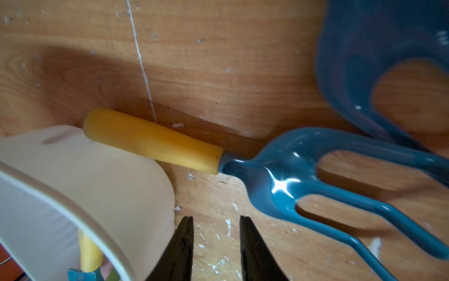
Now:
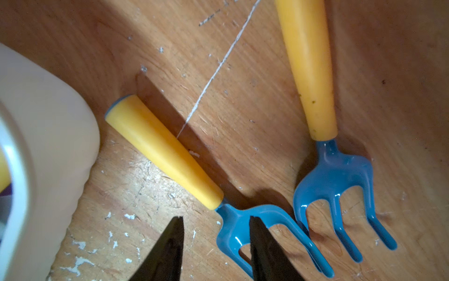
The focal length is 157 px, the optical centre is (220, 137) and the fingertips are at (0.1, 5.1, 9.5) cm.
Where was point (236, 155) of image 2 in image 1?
[214, 97]
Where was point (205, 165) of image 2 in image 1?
[194, 130]
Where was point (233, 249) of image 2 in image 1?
[287, 208]
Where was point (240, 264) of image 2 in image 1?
[314, 228]
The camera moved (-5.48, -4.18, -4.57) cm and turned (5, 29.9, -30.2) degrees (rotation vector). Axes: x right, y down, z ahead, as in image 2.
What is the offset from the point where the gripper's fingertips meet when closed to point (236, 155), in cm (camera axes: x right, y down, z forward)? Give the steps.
In image 1: (214, 97)
Lens distortion: small
With the camera's turn undone = (214, 97) rotated by (-5, -29.9, 30.2) degrees = (149, 86)
Parallax in x = 149 - 236 = -87 px
Pixels from centre = 149 - 220 = -71 px
Depth = (focal length * move right - pixels from centre * move ahead) / parallax = (157 * (-5.48) - (-71) * (-4.57)) / (-87) = (-860.36 - 324.47) / (-87) = -1184.83 / (-87) = 13.6 cm
Right of the camera = (x - centre x) * depth / focal length = (236 - 220) * 13.6 / 157 = 1.4 cm
Down from the camera = (y - centre y) * depth / focal length = (155 - 137) * 13.6 / 157 = 1.6 cm
From the fingertips = (right, down, depth) - fingertips = (1.4, 1.6, 13.6) - (0.1, 5.1, 9.5) = (1.3, -3.5, 4.1) cm
Between the fingers? no
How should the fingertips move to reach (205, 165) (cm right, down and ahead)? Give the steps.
In image 1: (194, 130)
Lens distortion: small
With the camera's turn undone = (194, 130) rotated by (-5, -29.9, 30.2) degrees = (103, 103)
Parallax in x = 103 - 205 = -102 px
Pixels from centre = 103 - 220 = -117 px
Depth = (focal length * move right - pixels from centre * move ahead) / parallax = (157 * (-5.48) - (-117) * (-4.57)) / (-102) = (-860.36 - 534.69) / (-102) = -1395.05 / (-102) = 13.7 cm
Right of the camera = (x - centre x) * depth / focal length = (205 - 220) * 13.7 / 157 = -1.3 cm
Down from the camera = (y - centre y) * depth / focal length = (165 - 137) * 13.7 / 157 = 2.4 cm
From the fingertips = (right, down, depth) - fingertips = (-1.3, 2.4, 13.7) - (0.1, 5.1, 9.5) = (-1.4, -2.7, 4.2) cm
Between the fingers? no
